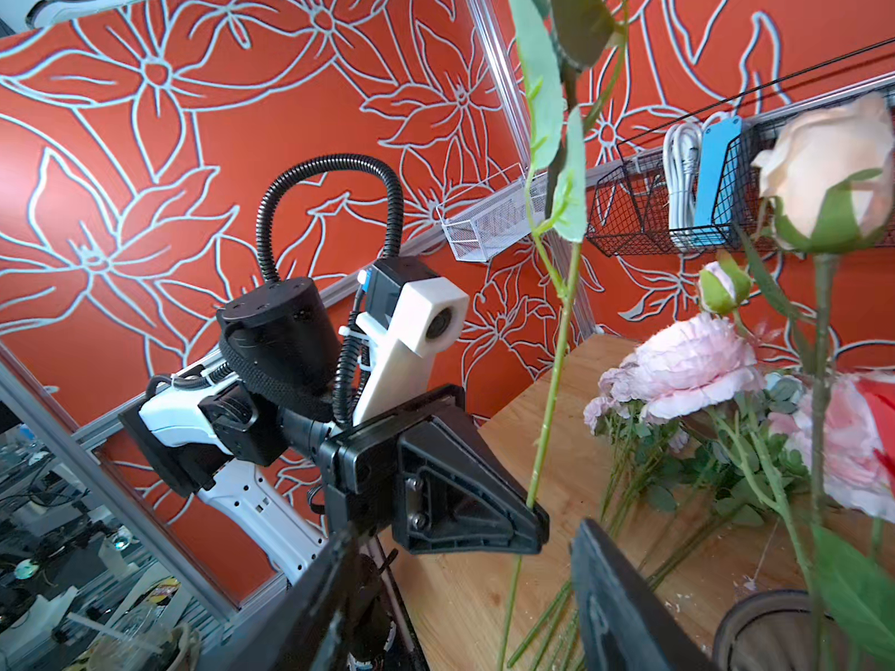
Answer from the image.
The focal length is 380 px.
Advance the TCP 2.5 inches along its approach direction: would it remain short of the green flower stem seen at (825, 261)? Yes
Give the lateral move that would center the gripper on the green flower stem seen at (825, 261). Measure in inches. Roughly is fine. Right by 6 inches
